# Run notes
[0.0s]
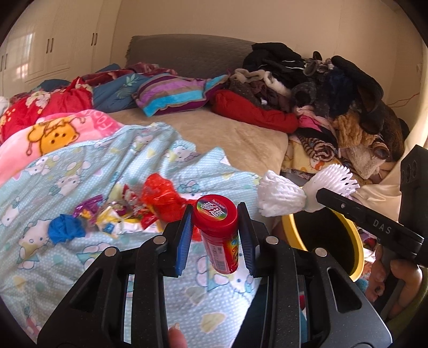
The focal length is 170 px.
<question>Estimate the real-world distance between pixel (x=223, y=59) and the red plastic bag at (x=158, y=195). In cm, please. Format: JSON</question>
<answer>{"result_cm": 148.3}</answer>
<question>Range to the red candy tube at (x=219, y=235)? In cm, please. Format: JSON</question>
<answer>{"result_cm": 10.4}</answer>
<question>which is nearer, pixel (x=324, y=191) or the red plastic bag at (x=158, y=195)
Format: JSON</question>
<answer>{"result": "pixel (x=324, y=191)"}</answer>
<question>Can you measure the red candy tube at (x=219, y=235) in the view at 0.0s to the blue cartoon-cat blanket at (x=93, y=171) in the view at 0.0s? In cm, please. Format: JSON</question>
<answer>{"result_cm": 35.5}</answer>
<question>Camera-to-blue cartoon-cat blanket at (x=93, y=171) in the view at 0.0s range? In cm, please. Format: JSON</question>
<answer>{"result_cm": 31.2}</answer>
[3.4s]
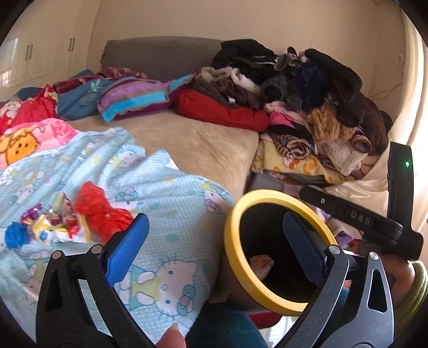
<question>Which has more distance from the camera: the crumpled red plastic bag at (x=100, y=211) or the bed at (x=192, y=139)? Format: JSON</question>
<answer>{"result": "bed"}</answer>
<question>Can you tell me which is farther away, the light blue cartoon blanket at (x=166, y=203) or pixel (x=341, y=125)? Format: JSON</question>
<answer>{"result": "pixel (x=341, y=125)"}</answer>
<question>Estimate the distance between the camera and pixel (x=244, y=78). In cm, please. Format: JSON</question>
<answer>{"result_cm": 82.8}</answer>
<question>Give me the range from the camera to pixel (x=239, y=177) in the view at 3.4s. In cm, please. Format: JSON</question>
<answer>{"result_cm": 52.3}</answer>
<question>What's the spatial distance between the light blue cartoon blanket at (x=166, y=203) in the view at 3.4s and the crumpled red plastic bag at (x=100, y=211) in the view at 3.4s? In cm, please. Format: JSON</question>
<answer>{"result_cm": 12.7}</answer>
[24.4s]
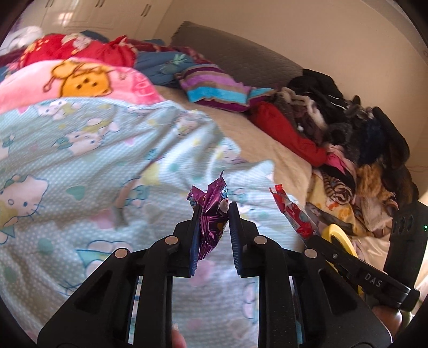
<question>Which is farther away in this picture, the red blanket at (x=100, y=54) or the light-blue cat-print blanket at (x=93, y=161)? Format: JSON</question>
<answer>{"result": "red blanket"}</answer>
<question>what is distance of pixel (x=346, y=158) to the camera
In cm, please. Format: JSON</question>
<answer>{"result_cm": 70.9}</answer>
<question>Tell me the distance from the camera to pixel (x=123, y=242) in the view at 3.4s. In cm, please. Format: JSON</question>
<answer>{"result_cm": 7.2}</answer>
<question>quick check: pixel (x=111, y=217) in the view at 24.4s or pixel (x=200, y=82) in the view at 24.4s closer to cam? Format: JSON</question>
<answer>{"result": "pixel (x=111, y=217) in the view at 24.4s"}</answer>
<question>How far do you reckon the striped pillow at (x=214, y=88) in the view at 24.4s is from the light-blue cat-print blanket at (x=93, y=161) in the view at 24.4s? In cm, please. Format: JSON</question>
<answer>{"result_cm": 57.4}</answer>
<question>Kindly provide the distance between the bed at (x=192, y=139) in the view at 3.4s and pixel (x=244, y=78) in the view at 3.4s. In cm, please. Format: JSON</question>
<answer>{"result_cm": 54.0}</answer>
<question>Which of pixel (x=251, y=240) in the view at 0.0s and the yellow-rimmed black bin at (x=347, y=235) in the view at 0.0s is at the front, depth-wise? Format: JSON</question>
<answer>{"result": "pixel (x=251, y=240) in the view at 0.0s"}</answer>
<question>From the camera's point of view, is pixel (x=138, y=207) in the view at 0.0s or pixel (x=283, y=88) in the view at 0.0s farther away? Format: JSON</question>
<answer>{"result": "pixel (x=283, y=88) in the view at 0.0s"}</answer>
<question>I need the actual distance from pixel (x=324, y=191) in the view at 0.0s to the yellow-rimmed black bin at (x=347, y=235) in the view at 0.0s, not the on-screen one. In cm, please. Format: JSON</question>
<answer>{"result_cm": 32.0}</answer>
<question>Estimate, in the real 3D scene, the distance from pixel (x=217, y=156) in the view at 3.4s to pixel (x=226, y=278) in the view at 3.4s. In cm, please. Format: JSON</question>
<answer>{"result_cm": 36.7}</answer>
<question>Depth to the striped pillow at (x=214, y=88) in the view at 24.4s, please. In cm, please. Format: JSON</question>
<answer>{"result_cm": 63.0}</answer>
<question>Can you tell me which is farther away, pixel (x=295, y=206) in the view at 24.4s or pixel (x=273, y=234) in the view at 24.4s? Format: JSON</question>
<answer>{"result": "pixel (x=273, y=234) in the view at 24.4s"}</answer>
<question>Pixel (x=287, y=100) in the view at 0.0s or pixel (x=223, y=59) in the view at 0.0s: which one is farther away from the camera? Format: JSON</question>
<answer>{"result": "pixel (x=223, y=59) in the view at 0.0s"}</answer>
